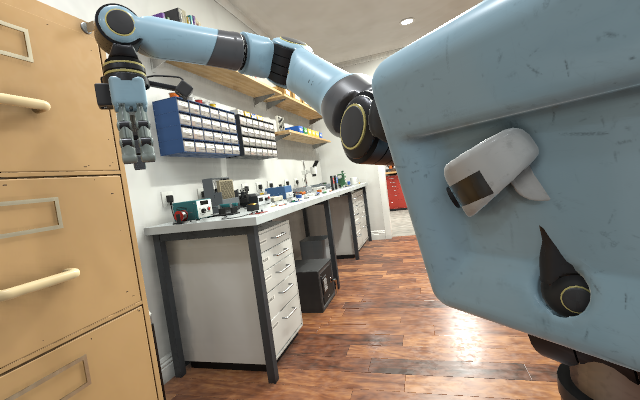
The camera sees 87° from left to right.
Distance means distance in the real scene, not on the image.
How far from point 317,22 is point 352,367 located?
3.03 m

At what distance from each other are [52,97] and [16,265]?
0.32m

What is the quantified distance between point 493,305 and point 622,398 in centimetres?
13.1

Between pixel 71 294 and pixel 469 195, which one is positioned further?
pixel 71 294

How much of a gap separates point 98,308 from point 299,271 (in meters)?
1.75

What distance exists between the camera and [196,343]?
1.79 metres

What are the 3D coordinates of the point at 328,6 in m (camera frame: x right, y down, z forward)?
(0.076, -1.723, 3.000)

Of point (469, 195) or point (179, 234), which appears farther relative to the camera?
point (179, 234)

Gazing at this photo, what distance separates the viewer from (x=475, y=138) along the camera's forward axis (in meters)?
0.30

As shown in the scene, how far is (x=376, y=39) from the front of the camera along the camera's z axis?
12.775 feet

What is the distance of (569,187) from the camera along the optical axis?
0.827ft

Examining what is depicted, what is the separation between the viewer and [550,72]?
0.21 meters

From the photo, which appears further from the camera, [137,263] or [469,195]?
[137,263]

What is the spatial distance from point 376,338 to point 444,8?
3.17 m

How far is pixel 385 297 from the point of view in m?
2.49

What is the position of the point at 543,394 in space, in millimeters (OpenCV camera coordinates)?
(858, 747, 1294)

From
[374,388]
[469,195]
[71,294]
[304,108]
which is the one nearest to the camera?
[469,195]

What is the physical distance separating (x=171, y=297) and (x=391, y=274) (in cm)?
190.5

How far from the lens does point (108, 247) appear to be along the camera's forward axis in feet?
2.37

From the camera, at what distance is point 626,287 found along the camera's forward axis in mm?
241

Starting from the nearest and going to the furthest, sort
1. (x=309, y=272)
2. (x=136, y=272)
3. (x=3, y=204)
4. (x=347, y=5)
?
1. (x=3, y=204)
2. (x=136, y=272)
3. (x=309, y=272)
4. (x=347, y=5)

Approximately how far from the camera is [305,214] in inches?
149.82

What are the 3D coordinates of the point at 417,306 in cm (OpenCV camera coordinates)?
(65.3, 71.3, 225.6)
